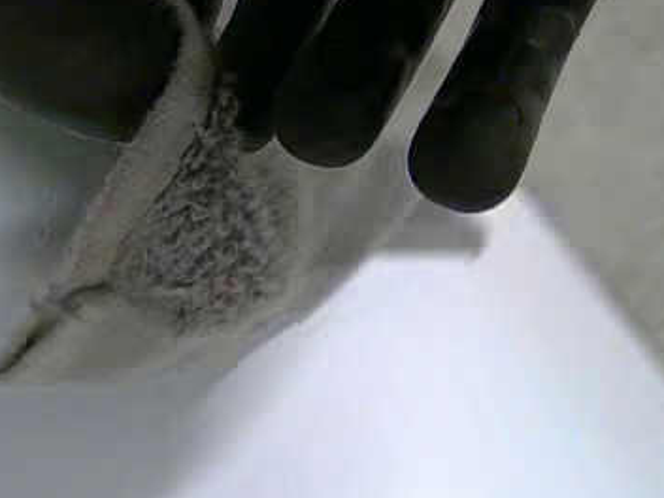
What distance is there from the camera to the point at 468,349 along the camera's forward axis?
42.3cm

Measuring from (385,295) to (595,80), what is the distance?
0.267 meters

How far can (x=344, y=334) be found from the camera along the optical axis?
0.357 metres

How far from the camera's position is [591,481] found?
42.9 centimetres

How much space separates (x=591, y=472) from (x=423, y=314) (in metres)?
0.129

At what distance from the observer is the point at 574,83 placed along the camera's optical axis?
1.842 ft

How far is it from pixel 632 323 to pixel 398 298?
26.4cm

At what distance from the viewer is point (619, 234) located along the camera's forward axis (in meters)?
0.575

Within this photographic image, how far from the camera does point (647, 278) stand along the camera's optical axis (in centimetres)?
57.5

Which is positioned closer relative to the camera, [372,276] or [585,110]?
[372,276]

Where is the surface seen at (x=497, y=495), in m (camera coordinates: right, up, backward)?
(0.076, -0.116, -0.369)

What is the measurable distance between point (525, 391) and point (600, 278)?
18.6 cm

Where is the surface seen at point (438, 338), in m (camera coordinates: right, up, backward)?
(0.055, -0.047, -0.409)

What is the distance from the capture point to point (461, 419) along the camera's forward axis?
0.384 meters

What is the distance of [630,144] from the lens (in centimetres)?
55.6

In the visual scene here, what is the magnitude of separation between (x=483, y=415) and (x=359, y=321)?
86 mm

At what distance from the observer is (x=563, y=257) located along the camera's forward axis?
575 millimetres

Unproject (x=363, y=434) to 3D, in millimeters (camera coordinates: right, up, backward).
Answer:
(13, -81, -333)

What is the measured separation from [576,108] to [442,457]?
0.313 meters
